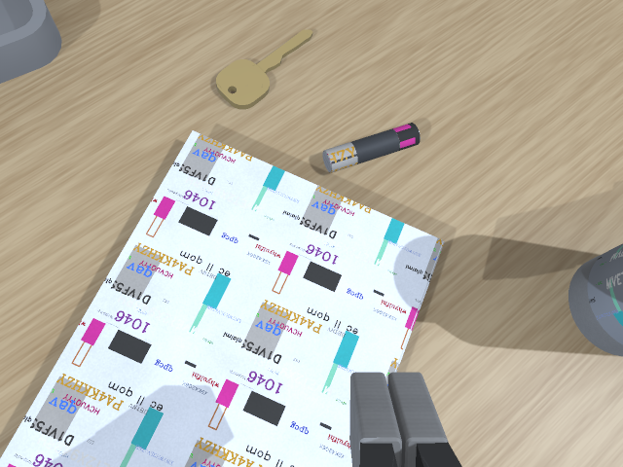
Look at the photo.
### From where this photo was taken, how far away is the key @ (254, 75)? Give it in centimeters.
26.0 centimeters

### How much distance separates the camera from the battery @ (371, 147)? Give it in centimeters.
24.7 centimeters

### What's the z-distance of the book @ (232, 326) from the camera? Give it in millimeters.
214 millimeters

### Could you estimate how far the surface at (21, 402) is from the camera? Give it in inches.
8.2 inches

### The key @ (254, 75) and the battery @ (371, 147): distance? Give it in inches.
2.6 inches

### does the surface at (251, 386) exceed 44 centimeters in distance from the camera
No

